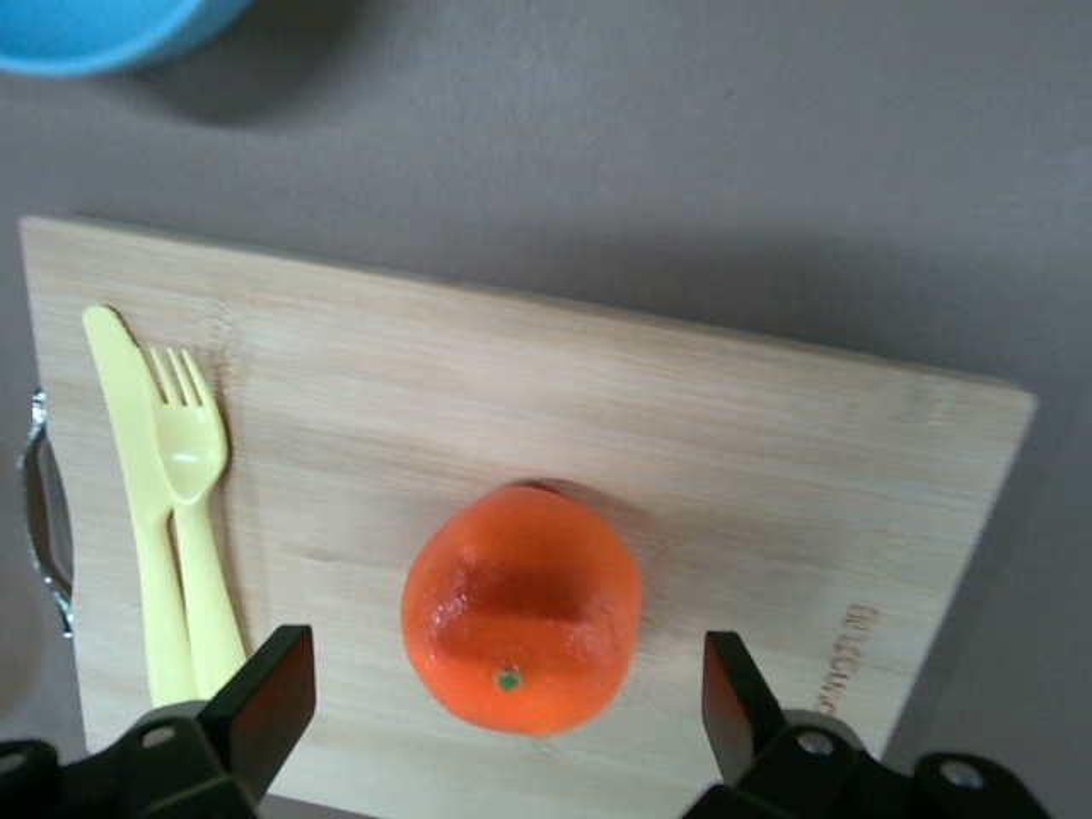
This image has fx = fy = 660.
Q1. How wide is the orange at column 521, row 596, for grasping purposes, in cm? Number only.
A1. 7.1

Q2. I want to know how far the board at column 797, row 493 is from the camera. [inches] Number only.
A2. 8.6

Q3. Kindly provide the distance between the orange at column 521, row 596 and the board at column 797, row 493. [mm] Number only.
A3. 99

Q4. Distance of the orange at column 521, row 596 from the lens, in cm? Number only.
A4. 18.5

